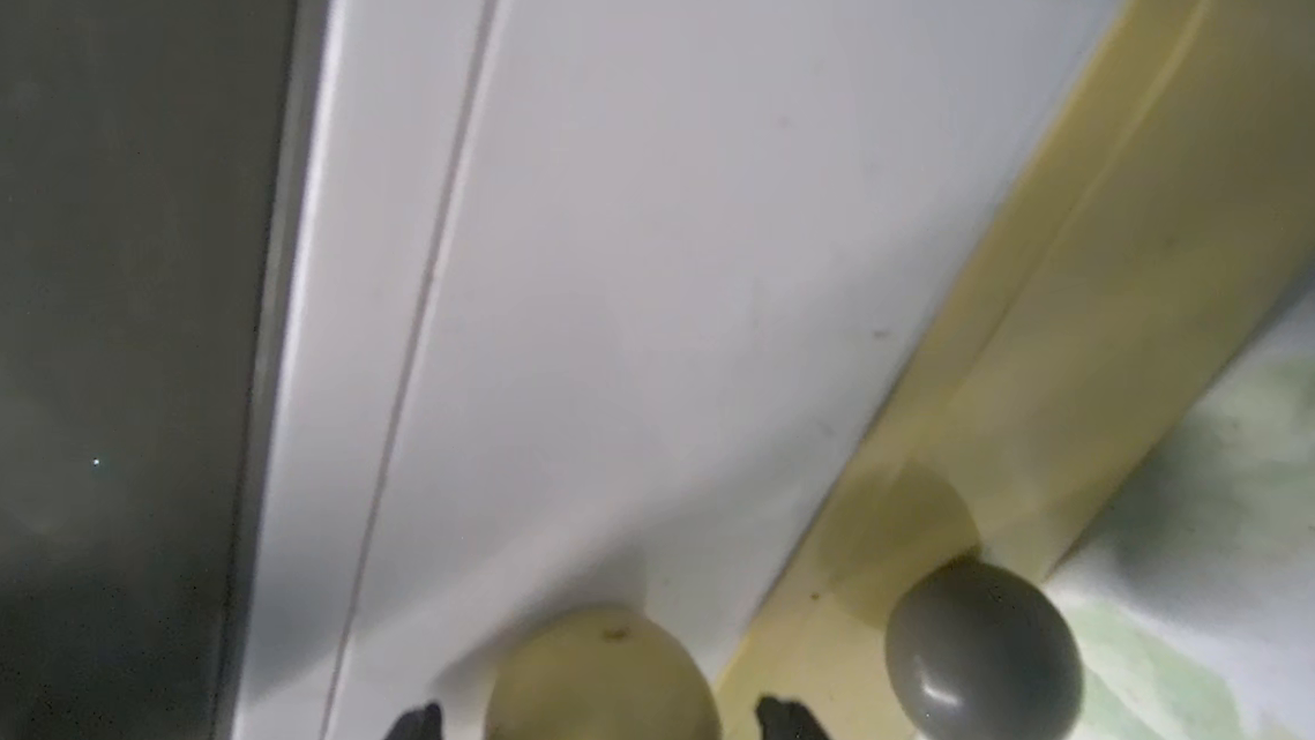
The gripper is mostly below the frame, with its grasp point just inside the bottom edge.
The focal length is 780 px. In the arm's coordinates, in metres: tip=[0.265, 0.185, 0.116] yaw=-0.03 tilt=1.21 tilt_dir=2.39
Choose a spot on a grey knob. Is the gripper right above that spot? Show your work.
Grey knob: pixel (980, 650)
Going straight down, the gripper lands at: (926, 682)
Offset right in the image ≈ 0.007 m
Offset up in the image ≈ 0.005 m
Image right, in the arm's axes = (cos(yaw), sin(yaw)) = (cos(-0.03), sin(-0.03)) = (1.000, -0.030)
Image up, in the arm's axes = (-sin(yaw), cos(yaw)) = (0.030, 1.000)
Move = offset right × image right + offset up × image up = 0.007 × (1.000, -0.030) + 0.005 × (0.030, 1.000) = (0.007, 0.005) m
Goal = tip + move = (0.265, 0.185) + (0.007, 0.005) = (0.272, 0.190) m
Length of the move = √(0.007² + 0.005²) = 0.009 m
Lined up (within 0.02 m)? 0.009 < 0.02, so yes
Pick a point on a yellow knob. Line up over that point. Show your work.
Yellow knob: pixel (604, 732)
Going straight down, the gripper lands at: (926, 682)
Offset right in the image ≈ 0.013 m (measured parallel to the ground, though from here the point appears left of the landing spot)
Offset up in the image ≈ 0.004 m
Image right, in the arm's axes = (cos(yaw), sin(yaw)) = (cos(-0.03), sin(-0.03)) = (1.000, -0.030)
Image up, in the arm's axes = (-sin(yaw), cos(yaw)) = (0.030, 1.000)
Move = offset right × image right + offset up × image up = 0.013 × (1.000, -0.030) + 0.004 × (0.030, 1.000) = (0.013, 0.004) m
Goal = tip + move = (0.265, 0.185) + (0.013, 0.004) = (0.278, 0.189) m
Length of the move = √(0.013² + 0.004²) = 0.014 m
Lined up before moving (within 0.02 m)? 0.014 < 0.02, so yes
